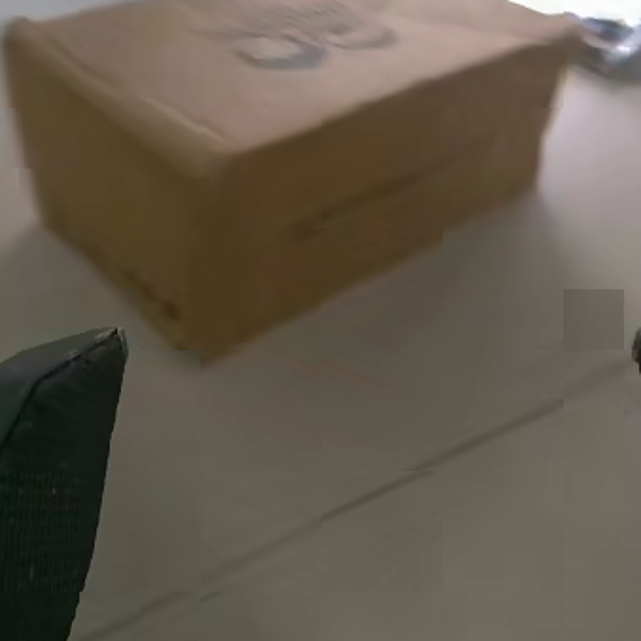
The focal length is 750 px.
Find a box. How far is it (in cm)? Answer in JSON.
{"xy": [282, 121], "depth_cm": 24.3}
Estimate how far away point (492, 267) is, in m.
0.33
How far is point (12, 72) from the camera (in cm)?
29.1
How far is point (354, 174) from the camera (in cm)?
27.7
